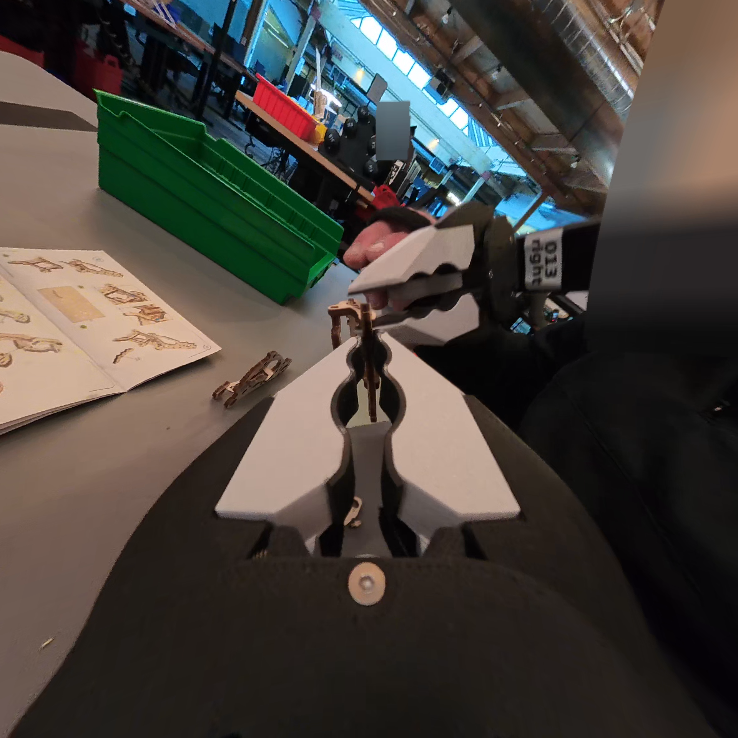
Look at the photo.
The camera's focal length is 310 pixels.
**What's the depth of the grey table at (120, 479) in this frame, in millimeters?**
189 millimeters.

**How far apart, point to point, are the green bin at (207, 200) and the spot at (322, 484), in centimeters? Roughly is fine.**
43 centimeters.

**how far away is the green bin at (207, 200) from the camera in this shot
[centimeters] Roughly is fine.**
38 centimeters.

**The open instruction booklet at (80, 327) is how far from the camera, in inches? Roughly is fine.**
9 inches.

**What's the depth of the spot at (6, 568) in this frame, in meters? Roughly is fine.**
0.14 meters.

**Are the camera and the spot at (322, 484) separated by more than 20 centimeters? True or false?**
False.

